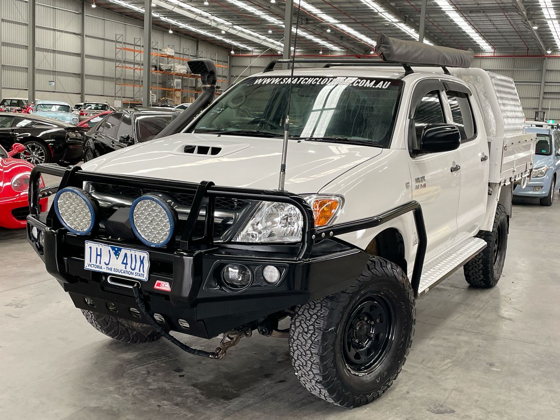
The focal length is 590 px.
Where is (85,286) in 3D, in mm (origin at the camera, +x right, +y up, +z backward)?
(-932, -367, -2832)

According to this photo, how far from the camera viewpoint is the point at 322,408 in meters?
3.06

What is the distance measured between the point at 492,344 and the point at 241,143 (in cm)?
223

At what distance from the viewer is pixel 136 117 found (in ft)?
35.9

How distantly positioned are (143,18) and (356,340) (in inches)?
1543

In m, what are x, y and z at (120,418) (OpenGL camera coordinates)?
(-0.77, -1.01, -2.88)

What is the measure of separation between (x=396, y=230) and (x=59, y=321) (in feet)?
8.25

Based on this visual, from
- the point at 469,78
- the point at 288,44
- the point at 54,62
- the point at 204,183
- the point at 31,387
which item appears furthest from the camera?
the point at 54,62

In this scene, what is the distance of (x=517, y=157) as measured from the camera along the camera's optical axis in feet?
18.2

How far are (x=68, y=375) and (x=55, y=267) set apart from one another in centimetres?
86

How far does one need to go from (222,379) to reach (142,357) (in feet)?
1.94

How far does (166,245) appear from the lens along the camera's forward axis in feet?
8.38

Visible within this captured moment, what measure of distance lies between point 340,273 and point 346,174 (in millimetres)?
503

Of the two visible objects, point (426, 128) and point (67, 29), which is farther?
point (67, 29)

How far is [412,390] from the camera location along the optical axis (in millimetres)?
3289

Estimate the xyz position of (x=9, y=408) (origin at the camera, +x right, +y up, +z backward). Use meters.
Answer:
(-1.35, -0.99, -2.95)

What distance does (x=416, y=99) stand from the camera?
3660 mm

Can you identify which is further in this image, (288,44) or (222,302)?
(288,44)

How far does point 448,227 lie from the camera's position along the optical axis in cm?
405

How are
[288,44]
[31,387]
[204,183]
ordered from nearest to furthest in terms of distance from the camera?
[204,183] < [31,387] < [288,44]

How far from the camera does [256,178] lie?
9.13ft

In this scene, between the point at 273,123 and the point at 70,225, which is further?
the point at 273,123

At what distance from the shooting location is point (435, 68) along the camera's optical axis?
5227 mm
